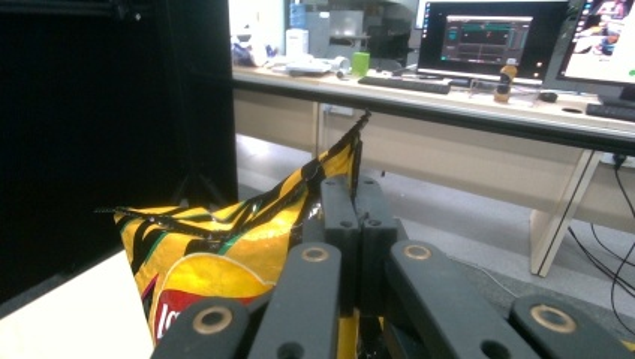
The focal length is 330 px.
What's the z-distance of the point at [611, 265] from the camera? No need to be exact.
1.6 m
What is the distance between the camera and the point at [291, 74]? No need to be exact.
1.7 m
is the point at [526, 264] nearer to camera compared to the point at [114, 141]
No
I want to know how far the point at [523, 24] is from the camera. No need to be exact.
1.4 m
